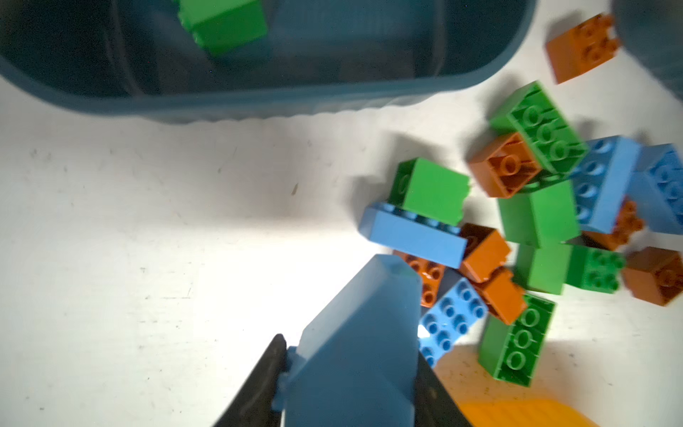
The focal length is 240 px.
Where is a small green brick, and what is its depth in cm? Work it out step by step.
Position in the image: (596, 265)
Edges: (592, 290), (599, 249)
Apparent span = √((599 - 592)² + (290 - 249)²) = 42 px
Real span ≈ 3.0 cm
Distance = focal length · real span / apparent span = 240 · 3.0 / 42 = 17.1 cm
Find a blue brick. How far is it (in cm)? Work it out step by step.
Position in the image: (392, 227)
Edges: (407, 253), (419, 216)
Apparent span = √((419 - 407)² + (253 - 216)²) = 39 px
Real span ≈ 2.5 cm
Distance = focal length · real span / apparent span = 240 · 2.5 / 39 = 15.4 cm
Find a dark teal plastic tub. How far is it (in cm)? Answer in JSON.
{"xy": [105, 57], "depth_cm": 14.1}
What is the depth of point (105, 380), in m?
0.162
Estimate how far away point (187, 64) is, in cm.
15.4
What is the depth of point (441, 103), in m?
0.182
